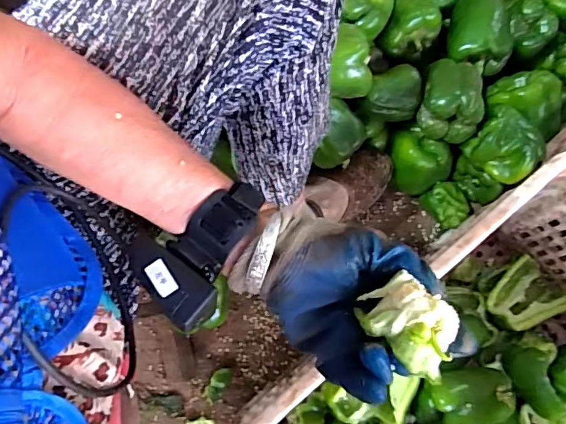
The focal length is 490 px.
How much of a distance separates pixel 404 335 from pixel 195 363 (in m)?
0.47

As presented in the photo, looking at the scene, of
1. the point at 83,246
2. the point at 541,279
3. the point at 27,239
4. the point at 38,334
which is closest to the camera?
the point at 38,334

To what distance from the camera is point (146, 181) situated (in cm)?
32.3

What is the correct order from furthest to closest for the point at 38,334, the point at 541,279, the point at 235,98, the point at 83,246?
the point at 541,279 → the point at 235,98 → the point at 83,246 → the point at 38,334

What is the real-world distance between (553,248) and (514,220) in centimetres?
6.0

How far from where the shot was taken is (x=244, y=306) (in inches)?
28.63

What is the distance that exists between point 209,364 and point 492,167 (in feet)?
1.58

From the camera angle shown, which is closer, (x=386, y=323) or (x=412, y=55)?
(x=386, y=323)

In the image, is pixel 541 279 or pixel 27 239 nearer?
pixel 27 239

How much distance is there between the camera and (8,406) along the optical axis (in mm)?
212

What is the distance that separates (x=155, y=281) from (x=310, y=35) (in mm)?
230

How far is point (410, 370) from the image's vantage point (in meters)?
0.30

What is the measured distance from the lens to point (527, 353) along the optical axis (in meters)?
0.61

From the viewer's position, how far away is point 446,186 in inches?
27.91

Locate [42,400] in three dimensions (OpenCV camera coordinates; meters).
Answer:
(-0.129, 0.102, 0.271)

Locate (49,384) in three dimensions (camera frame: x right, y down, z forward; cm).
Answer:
(-12.8, 9.6, 27.8)

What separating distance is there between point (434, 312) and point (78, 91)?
10.30 inches

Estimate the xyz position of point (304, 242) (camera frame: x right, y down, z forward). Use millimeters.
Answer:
(14, 21, 329)

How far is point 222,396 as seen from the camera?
69.9cm

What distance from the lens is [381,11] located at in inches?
25.00

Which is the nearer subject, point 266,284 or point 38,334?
point 38,334

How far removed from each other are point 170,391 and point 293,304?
0.45m

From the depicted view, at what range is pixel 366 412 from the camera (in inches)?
23.42
